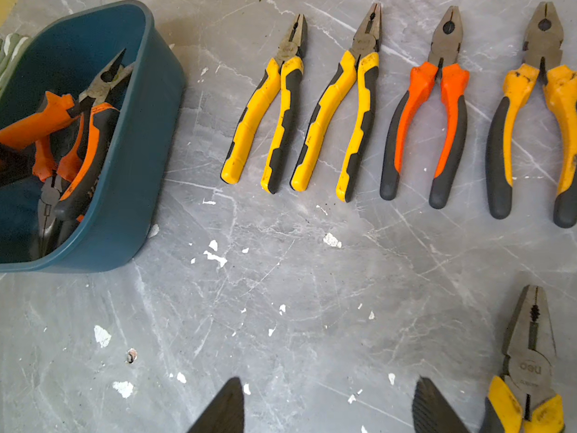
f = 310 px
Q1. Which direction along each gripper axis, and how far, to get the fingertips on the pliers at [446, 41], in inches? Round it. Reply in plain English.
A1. Move 4 inches to the right, 4 inches up and 9 inches forward.

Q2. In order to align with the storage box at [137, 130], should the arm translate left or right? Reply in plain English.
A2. Left!

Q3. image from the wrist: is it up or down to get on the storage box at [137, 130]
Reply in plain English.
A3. Up, toward the storage box at [137, 130].

